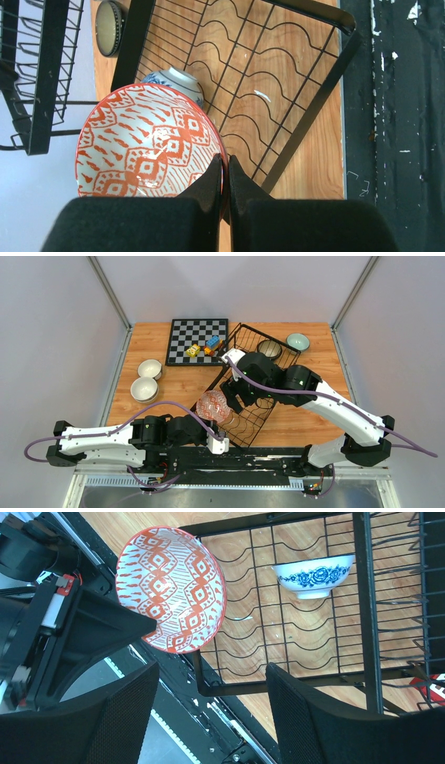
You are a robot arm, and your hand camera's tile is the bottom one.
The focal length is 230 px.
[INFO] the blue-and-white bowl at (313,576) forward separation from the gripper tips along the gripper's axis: 0.181 m
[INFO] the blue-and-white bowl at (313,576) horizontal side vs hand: right
